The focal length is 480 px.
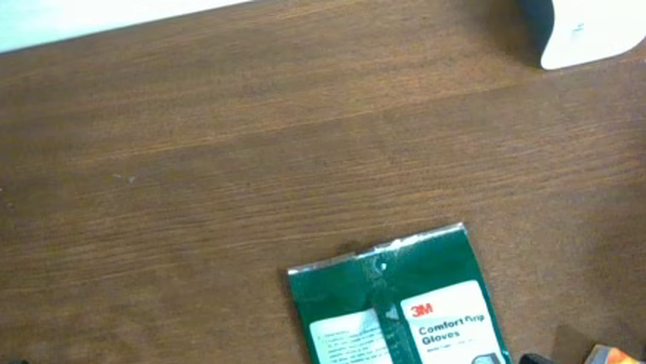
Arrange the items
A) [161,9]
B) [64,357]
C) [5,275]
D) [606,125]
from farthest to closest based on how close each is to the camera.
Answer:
[161,9] → [606,125] → [5,275] → [64,357]

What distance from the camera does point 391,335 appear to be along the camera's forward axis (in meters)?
0.347

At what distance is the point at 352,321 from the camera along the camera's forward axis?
35.3cm

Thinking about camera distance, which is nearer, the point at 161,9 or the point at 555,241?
the point at 555,241

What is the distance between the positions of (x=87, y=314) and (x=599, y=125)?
1.495 ft

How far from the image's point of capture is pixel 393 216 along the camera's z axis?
40.0cm

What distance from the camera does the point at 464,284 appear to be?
0.363 m

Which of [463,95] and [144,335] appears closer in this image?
[144,335]

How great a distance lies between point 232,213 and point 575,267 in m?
0.274

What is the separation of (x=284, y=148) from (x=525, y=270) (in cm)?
21.8

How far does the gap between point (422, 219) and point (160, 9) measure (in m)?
0.322

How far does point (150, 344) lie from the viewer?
0.359 meters

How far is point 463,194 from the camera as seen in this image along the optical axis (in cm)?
40.7

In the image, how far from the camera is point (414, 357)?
339 mm

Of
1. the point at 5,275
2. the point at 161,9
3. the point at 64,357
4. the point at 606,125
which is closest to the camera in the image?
the point at 64,357

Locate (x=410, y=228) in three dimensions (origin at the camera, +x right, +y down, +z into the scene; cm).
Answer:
(7.0, 3.8, 39.6)

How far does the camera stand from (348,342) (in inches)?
13.59

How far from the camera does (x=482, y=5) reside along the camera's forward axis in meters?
0.480

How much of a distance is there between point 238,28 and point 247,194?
17.4 cm

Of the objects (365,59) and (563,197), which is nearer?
(563,197)

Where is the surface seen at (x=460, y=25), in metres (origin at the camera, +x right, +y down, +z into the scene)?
(0.127, -0.145, 0.472)

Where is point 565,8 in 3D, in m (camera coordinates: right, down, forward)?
(0.187, -0.134, 0.400)

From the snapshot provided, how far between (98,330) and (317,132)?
0.813 ft
